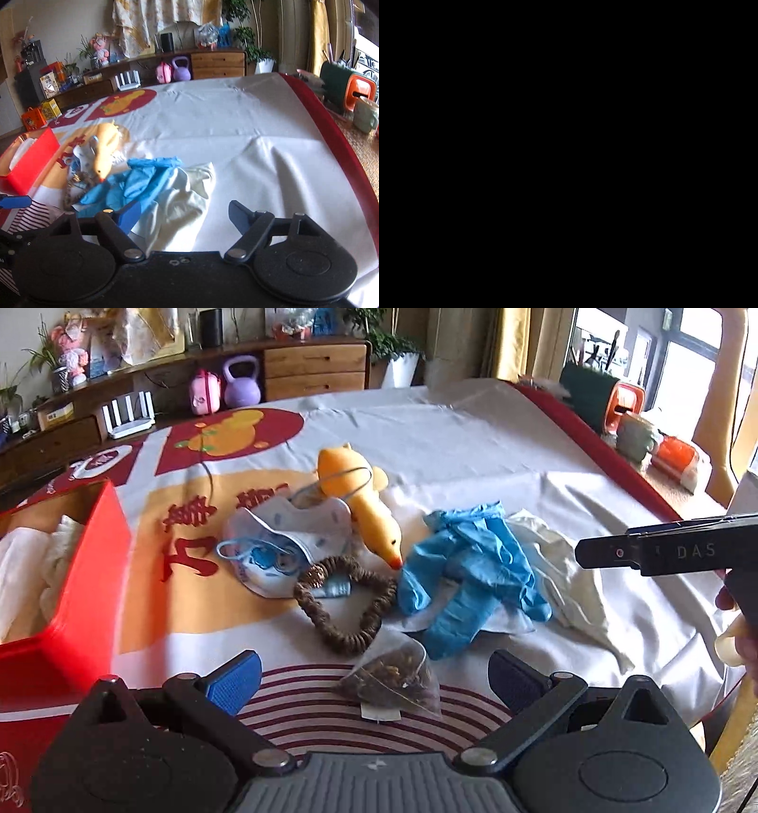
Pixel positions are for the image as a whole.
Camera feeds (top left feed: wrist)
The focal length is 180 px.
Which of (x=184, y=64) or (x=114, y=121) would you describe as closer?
(x=114, y=121)

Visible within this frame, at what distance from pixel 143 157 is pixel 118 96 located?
1.320 ft

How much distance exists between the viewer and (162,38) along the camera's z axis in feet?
4.913

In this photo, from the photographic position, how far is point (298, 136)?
297mm

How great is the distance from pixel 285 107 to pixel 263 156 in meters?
0.197

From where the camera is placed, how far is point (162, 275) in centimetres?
4.6

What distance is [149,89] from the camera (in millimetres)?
587

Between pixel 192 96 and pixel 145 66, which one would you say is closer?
pixel 192 96

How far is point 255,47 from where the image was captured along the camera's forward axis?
1332mm

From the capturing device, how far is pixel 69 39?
1452 mm

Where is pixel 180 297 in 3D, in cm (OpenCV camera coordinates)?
(-0.1, 3.7, 3.7)

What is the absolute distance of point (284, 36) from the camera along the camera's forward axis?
116.2cm

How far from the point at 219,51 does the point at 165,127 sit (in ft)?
4.607

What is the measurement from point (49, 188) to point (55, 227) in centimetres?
27.9

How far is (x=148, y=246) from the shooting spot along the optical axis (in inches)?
6.57

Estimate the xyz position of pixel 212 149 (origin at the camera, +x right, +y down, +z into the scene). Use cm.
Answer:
(4.4, -2.1, 29.0)

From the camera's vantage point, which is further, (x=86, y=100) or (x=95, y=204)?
(x=86, y=100)
